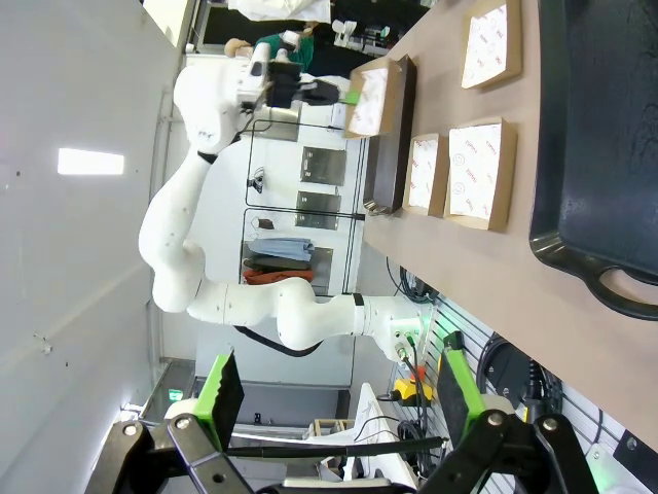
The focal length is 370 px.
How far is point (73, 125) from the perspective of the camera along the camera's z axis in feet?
6.545

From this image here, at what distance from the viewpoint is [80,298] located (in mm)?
2318

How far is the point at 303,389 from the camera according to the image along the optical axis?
4.407 m

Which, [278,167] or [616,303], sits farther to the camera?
[278,167]

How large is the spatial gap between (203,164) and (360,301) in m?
0.536

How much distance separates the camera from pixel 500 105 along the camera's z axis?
0.443m

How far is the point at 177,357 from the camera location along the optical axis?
418.9 centimetres

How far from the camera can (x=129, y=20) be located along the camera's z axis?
239.6 cm

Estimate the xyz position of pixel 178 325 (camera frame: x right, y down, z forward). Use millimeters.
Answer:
(-1856, 840, 4142)

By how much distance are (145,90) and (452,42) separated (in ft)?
11.496

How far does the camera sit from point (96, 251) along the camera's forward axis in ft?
8.395

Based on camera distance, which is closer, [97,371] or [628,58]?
[628,58]

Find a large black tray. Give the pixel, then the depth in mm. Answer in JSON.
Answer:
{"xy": [608, 135], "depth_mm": 260}

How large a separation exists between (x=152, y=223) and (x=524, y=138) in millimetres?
736

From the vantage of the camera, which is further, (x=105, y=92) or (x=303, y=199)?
(x=303, y=199)

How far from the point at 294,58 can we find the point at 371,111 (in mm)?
2364

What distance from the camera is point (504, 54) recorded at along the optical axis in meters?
0.401

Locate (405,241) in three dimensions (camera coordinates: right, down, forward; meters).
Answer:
(0.153, -0.030, 0.785)
